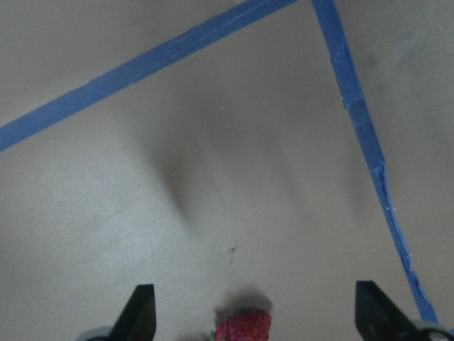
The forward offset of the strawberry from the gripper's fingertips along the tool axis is 2.0 cm.
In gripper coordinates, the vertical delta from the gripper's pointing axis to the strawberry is 3.1 cm down.
